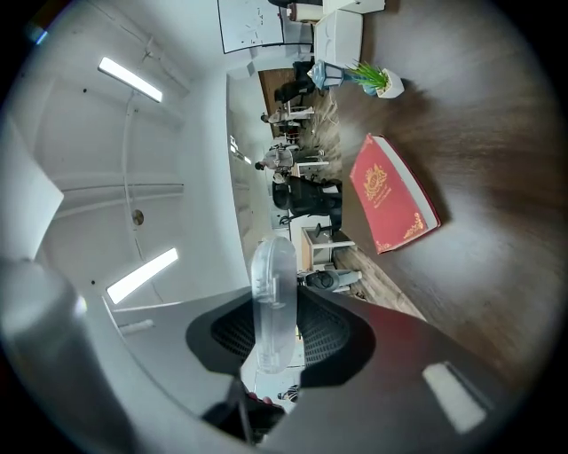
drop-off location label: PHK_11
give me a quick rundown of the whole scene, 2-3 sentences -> A fisheye wrist view, turned sideways, shows a dark wood-look tabletop with a red book and a small green plant in a white pot. Behind it is a bright white room with people, desks and a whiteboard, lit by long ceiling lights. Grey and black gripper parts fill the lower part of the frame.
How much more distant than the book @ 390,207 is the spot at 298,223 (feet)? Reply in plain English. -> I'd say 8.4 ft.
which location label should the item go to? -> It should go to PHK_11.
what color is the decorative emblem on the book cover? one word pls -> Gold
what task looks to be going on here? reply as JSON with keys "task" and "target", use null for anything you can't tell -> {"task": "possibly approaching an item on the table to pick it up", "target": null}
